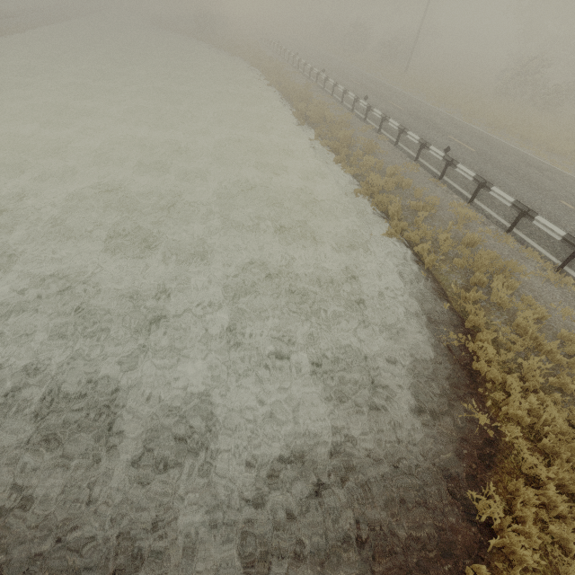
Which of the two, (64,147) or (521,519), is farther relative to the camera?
(64,147)

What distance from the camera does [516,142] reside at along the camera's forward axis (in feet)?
58.2

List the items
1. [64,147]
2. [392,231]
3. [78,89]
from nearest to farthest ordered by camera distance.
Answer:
1. [392,231]
2. [64,147]
3. [78,89]

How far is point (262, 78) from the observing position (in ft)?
86.2

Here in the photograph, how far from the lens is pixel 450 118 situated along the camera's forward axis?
1978cm

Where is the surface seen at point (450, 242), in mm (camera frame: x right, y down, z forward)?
(5246, -1460, 9250)

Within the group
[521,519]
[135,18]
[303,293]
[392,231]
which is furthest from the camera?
[135,18]

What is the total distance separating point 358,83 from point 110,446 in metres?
30.5

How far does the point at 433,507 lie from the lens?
456 centimetres

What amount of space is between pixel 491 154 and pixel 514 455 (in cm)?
1535

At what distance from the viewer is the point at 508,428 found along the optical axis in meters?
5.46

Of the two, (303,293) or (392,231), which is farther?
(392,231)

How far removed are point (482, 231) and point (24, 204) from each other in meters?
15.8

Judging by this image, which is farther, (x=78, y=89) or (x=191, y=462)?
(x=78, y=89)

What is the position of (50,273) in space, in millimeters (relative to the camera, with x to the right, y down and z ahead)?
(-6279, -369, 7625)

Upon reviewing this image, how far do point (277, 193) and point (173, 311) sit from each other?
703 centimetres

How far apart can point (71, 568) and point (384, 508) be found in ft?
14.5

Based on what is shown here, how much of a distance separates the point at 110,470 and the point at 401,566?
15.0 ft

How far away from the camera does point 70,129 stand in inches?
591

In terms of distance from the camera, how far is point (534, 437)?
540 centimetres

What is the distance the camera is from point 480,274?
788 centimetres

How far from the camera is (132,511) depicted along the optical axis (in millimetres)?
4270

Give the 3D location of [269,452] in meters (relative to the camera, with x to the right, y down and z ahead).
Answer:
(-0.32, 2.86, 5.00)
